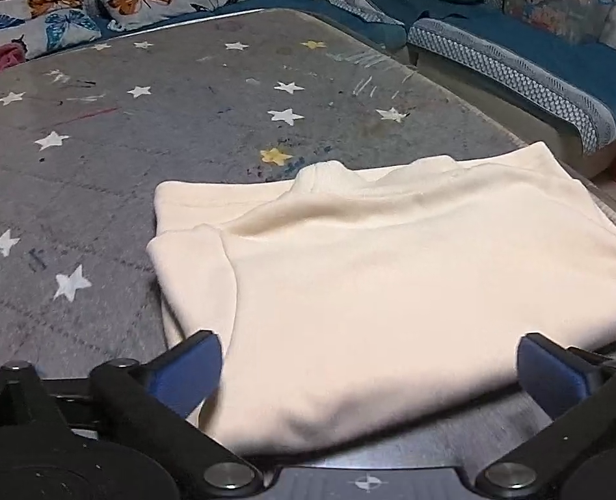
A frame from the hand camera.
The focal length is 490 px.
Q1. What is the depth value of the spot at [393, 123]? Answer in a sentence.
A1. The image puts the spot at [393, 123] at a depth of 0.380 meters.

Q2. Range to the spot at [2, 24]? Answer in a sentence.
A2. Seen from the camera, the spot at [2, 24] lies at a depth of 1.252 meters.

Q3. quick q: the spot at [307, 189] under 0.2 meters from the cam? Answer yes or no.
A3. no

